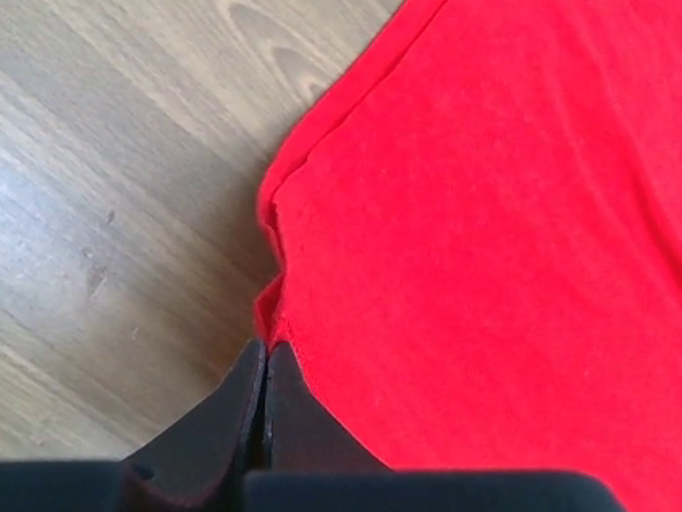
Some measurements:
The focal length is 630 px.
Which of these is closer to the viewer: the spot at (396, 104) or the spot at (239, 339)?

The spot at (239, 339).

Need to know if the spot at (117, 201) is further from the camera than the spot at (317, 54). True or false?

False.

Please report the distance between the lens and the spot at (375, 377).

30.5 cm.

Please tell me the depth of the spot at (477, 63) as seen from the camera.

34.7 cm.

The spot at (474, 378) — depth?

33.7 cm.

